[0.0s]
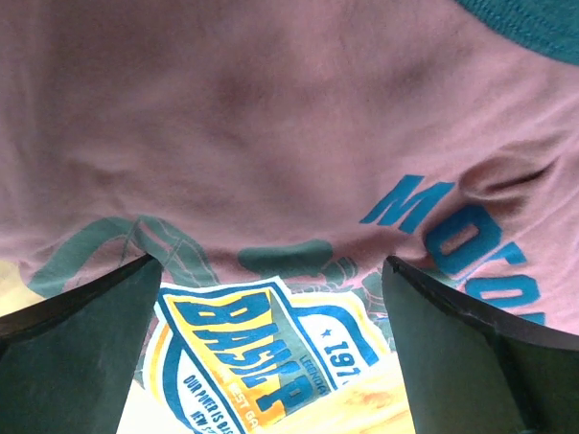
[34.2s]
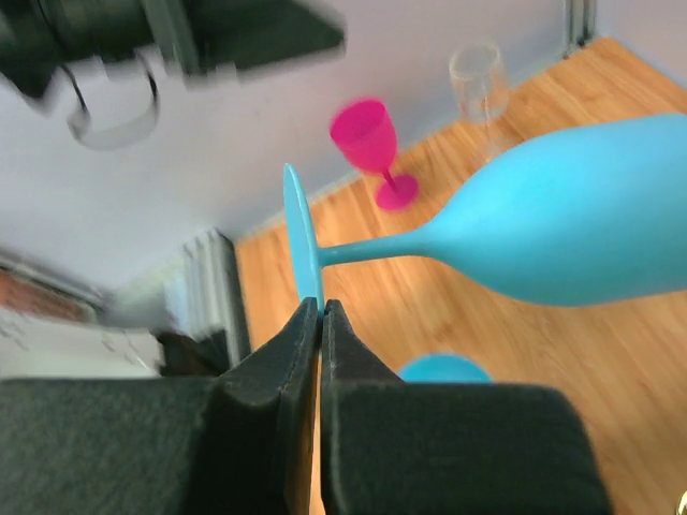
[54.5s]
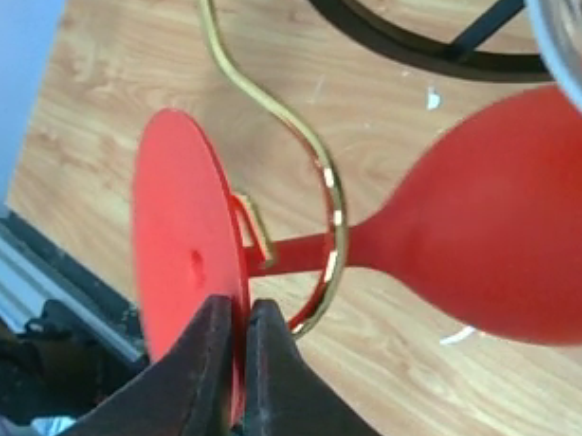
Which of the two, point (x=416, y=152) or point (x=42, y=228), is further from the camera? Point (x=42, y=228)
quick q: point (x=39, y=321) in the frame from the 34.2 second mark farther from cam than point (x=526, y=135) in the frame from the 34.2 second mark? No
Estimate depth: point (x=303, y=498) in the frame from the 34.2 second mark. About 7.9 cm
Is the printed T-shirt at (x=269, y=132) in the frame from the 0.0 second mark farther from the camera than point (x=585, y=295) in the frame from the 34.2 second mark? No
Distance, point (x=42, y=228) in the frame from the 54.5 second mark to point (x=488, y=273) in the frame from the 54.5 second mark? About 63.1 cm
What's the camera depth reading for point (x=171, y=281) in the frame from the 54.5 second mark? About 17.4 cm
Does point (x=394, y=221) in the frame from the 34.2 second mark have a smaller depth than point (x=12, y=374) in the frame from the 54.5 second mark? No
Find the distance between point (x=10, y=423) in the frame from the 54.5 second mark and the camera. About 57.9 cm
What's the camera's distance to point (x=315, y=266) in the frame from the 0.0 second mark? About 16.4 cm
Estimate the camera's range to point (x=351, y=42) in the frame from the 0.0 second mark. About 11.8 cm
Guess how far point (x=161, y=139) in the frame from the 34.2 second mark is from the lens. About 64.0 cm
